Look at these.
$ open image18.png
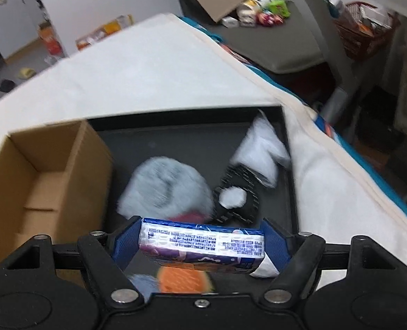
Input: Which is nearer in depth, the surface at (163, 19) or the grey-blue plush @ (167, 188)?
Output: The grey-blue plush @ (167, 188).
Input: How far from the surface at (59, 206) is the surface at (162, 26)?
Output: Approx. 610 mm.
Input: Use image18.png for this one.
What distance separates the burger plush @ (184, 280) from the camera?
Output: Approx. 237 mm.
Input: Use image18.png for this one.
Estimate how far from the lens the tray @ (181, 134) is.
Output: Approx. 388 mm.
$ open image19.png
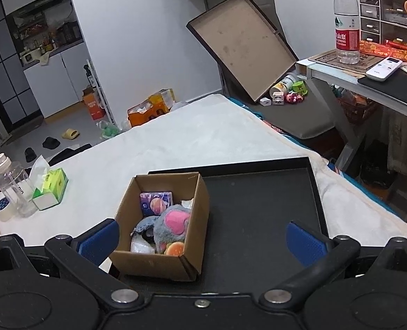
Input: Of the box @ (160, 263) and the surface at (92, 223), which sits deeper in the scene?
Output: The surface at (92, 223).
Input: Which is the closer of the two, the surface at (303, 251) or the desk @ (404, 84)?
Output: The surface at (303, 251).
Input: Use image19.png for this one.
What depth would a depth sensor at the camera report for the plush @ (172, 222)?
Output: Approx. 474 mm.
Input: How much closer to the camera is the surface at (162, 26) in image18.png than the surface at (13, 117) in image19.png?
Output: 2156 mm.
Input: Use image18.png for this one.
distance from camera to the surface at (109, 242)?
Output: Approx. 100 mm.
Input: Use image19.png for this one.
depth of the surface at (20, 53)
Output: Approx. 2333 mm.
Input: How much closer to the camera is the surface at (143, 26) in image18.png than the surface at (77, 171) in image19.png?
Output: 170 mm.
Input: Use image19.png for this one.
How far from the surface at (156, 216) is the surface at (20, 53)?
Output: Approx. 3105 mm.
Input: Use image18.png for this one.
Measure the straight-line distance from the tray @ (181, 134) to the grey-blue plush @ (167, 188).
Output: Approx. 142 mm.
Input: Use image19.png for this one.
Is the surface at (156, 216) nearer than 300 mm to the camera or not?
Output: No.
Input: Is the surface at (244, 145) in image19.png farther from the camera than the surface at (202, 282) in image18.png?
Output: Yes.
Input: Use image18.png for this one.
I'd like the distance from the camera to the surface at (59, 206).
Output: Approx. 235 mm.
